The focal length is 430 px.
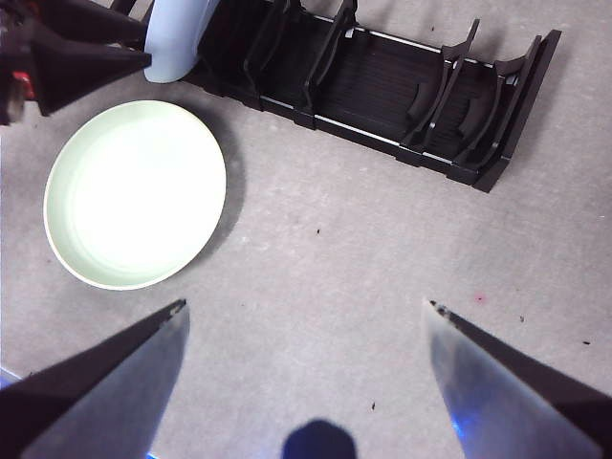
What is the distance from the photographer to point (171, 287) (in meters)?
0.44

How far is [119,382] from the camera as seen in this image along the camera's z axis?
0.09m

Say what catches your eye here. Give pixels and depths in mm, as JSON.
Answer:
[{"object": "rack", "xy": [382, 86], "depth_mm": 434}, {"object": "blue plate", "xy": [178, 39], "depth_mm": 340}, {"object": "green plate", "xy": [135, 191], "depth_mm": 465}]

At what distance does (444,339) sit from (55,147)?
1.691 feet

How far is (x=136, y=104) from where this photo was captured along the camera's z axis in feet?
1.50

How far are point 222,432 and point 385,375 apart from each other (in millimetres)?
159

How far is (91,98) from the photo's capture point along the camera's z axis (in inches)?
19.71

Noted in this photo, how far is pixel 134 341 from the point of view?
0.10 m

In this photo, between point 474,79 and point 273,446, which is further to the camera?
point 474,79

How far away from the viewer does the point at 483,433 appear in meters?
0.10

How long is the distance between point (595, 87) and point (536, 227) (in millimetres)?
147

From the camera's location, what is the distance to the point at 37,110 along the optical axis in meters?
0.51

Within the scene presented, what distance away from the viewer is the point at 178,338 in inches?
4.61

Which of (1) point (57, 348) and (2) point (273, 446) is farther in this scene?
(1) point (57, 348)

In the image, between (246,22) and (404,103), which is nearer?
(404,103)

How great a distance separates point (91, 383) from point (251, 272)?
346 mm

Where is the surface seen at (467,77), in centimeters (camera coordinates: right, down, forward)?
(14.8, -14.5, 41.7)

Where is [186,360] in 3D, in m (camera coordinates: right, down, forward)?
(-0.122, 0.127, 0.416)
